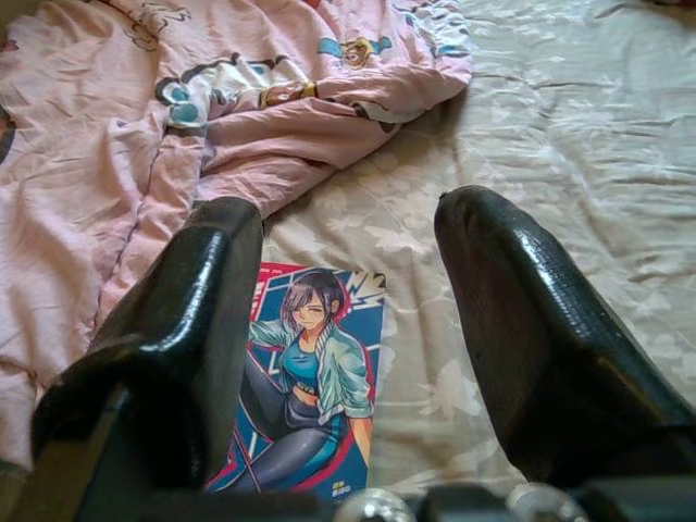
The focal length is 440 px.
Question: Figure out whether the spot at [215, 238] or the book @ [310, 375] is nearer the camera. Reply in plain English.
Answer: Between the book @ [310, 375] and the spot at [215, 238], the one closer to the camera is the spot at [215, 238].

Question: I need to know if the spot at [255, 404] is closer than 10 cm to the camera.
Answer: no

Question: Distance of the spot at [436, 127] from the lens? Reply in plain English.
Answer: The distance between the lens and the spot at [436, 127] is 52.8 cm.

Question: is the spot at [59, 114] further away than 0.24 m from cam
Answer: yes

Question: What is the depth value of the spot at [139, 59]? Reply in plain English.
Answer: In this image, the depth of the spot at [139, 59] is roughly 57.0 cm.

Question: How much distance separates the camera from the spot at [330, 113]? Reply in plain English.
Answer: The spot at [330, 113] is at a depth of 44.2 cm.

